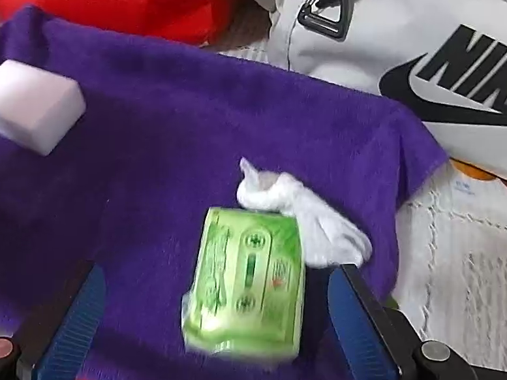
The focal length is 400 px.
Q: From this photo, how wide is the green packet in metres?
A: 0.052 meters.
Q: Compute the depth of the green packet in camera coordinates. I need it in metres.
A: 0.175 meters.
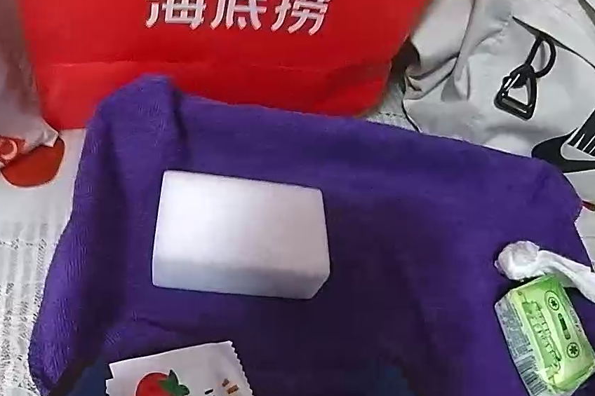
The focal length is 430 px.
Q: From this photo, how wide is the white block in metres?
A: 0.054 meters.
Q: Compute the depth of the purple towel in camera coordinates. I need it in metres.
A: 0.262 meters.
